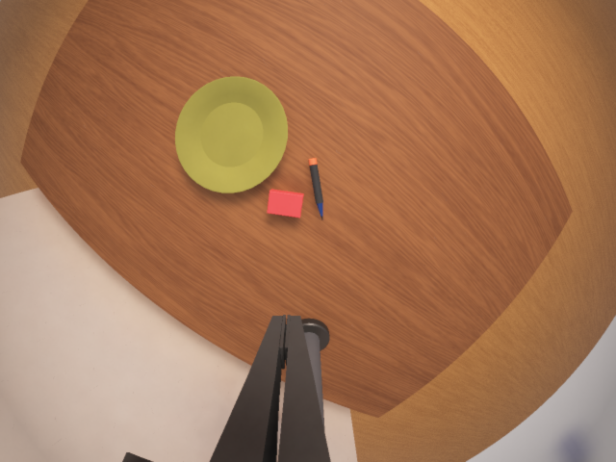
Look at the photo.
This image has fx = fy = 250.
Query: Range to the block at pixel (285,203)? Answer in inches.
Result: roughly 16.3in
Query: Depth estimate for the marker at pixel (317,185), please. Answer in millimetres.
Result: roughly 416mm
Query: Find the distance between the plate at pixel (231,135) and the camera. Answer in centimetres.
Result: roughly 39.9cm
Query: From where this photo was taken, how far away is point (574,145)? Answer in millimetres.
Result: roughly 930mm
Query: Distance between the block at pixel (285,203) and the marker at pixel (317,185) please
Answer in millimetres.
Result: roughly 61mm
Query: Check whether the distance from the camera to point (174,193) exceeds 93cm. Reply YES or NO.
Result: NO
